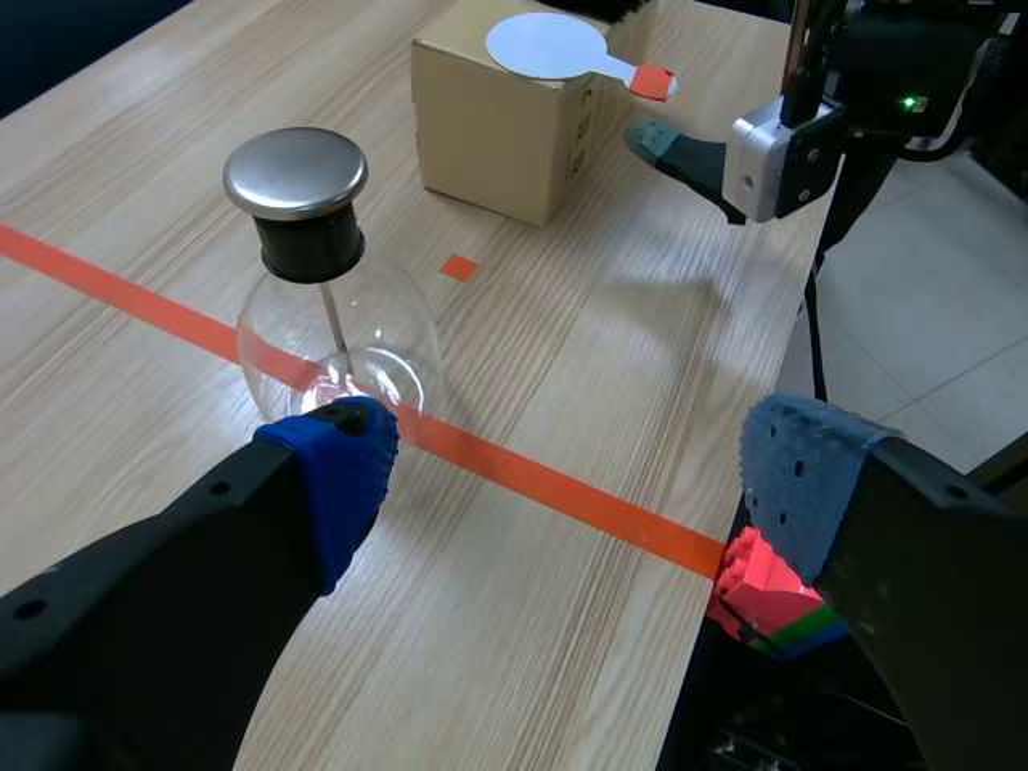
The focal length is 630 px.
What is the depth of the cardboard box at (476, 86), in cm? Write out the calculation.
True size ≈ 13.8 cm
Opposite edges: (417, 37), (580, 174)
Size in pixels = sqrt((580 - 417)^2 + (174 - 37)^2) = 213 px
Distance from the camera = focal length * true size / size in pixels = 630 * 13.8 / 213 = 40.8 cm
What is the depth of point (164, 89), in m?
0.505
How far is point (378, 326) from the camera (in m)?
0.271
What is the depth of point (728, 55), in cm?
55.6
